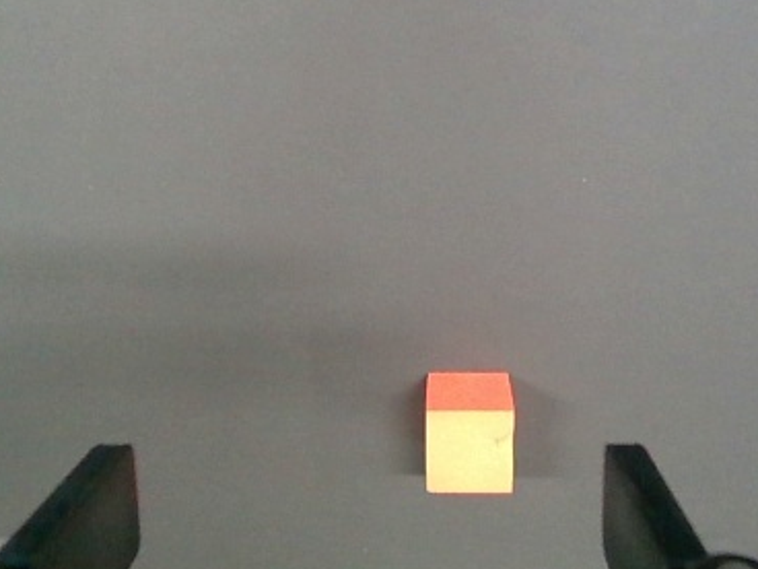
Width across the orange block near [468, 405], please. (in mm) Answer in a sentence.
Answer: To fit around the orange block near [468, 405], the fingers should spread 59 mm.
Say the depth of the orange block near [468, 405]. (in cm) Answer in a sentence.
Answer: Relative to the camera, the orange block near [468, 405] sits at a depth of 54.8 cm.
